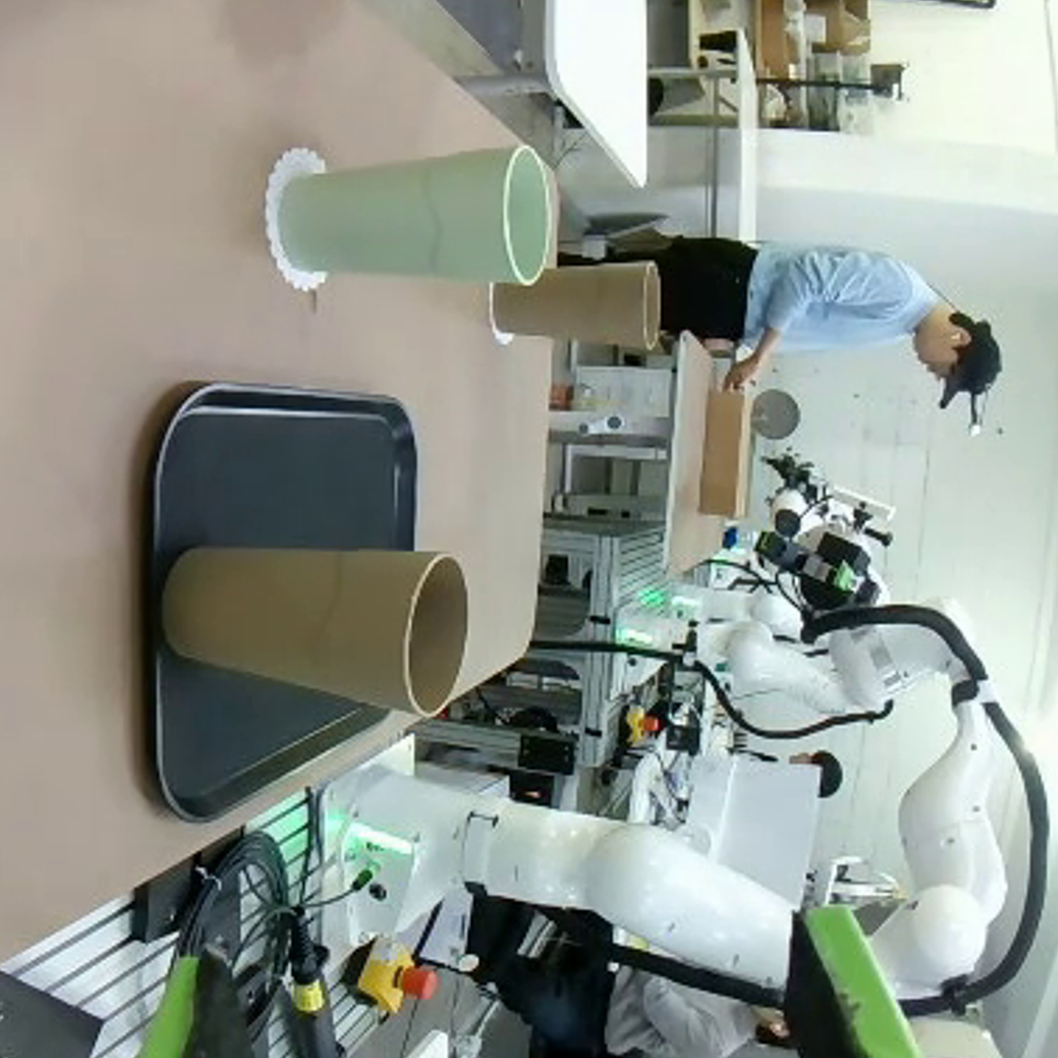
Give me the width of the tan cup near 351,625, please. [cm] Somewhere near 7.0 cm.
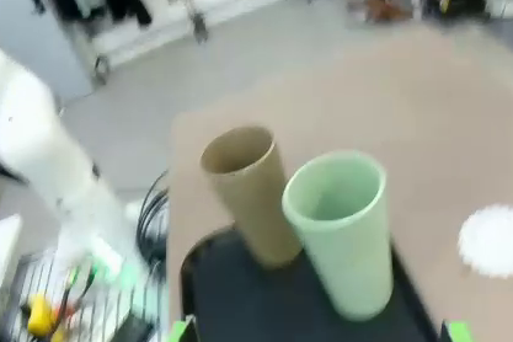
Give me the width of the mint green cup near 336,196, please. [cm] Somewhere near 7.8 cm.
